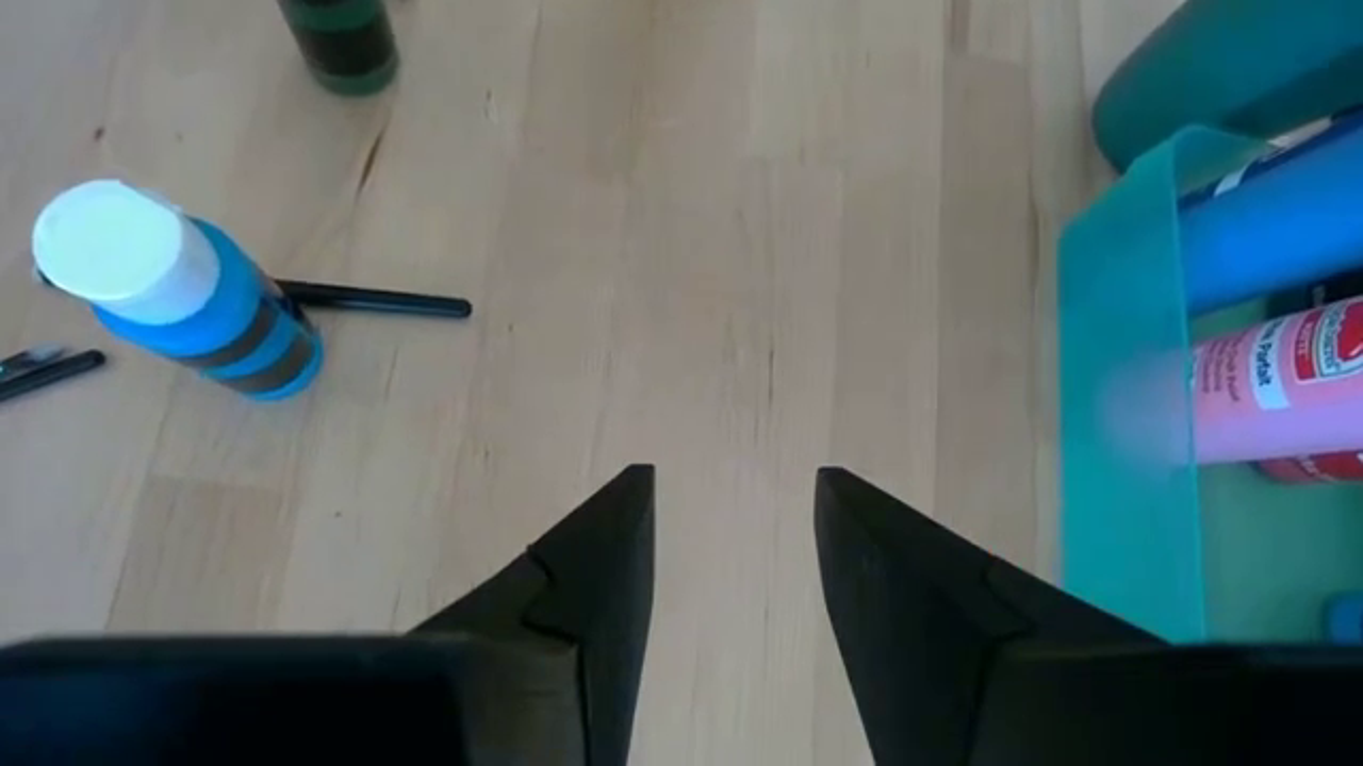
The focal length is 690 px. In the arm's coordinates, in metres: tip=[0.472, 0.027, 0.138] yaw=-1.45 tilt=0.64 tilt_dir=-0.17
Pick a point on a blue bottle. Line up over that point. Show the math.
Blue bottle: pixel (182, 292)
Spot straight below the gripper: (623, 528)
Error right in the image ≈ -0.113 m
Error up in the image ≈ 0.047 m
Image right, in the arm's axes = (cos(yaw), sin(yaw)) = (cos(-1.45), sin(-1.45)) = (0.121, -0.993)
Image up, in the arm's axes = (-sin(yaw), cos(yaw)) = (0.993, 0.121)
Move = error right × image right + error up × image up = -0.113 × (0.121, -0.993) + 0.047 × (0.993, 0.121) = (0.033, 0.118) m
New position = tip + move = (0.472, 0.027) + (0.033, 0.118) = (0.505, 0.145) m
Length of the move = √(0.033² + 0.118²) = 0.123 m
Lined up to begin with (within 0.02 m)? 0.123 ≥ 0.02, so no
